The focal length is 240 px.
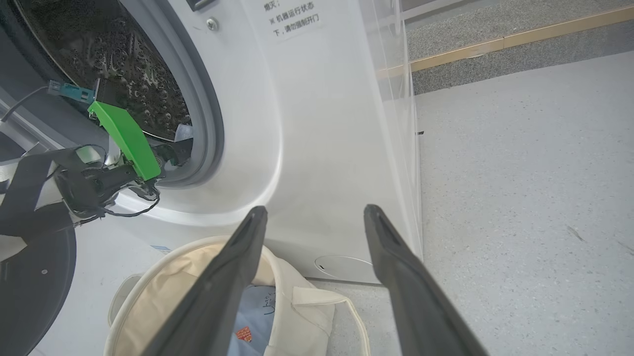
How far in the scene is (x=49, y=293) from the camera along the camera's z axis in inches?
14.70

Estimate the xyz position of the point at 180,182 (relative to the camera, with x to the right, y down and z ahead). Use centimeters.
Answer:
(-19.6, 0.7, 35.0)

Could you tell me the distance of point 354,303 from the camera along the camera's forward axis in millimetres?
444

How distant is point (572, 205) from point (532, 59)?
484 mm

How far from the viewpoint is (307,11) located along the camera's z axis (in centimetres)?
13.3

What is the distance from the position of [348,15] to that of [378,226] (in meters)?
0.115

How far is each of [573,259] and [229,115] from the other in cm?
54.4

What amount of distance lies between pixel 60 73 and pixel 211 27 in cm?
36.0

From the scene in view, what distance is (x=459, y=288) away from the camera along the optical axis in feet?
1.311

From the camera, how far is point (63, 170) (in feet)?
0.689

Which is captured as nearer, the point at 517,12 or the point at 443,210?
the point at 443,210

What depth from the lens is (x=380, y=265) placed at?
0.263 ft

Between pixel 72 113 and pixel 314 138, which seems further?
pixel 72 113

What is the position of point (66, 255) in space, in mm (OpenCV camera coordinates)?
(-420, 133, 391)

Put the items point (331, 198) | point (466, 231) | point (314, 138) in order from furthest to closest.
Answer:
point (466, 231), point (331, 198), point (314, 138)

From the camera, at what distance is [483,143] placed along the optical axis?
57.7 cm

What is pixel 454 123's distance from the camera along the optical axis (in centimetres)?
65.1

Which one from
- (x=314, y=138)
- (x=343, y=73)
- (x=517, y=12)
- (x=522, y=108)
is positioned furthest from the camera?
(x=517, y=12)

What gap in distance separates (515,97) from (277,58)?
75.4cm

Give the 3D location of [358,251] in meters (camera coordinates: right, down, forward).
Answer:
(0.060, 0.104, 0.336)

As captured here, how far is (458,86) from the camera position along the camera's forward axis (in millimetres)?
749

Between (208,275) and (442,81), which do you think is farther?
(442,81)

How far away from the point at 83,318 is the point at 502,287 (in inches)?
43.39
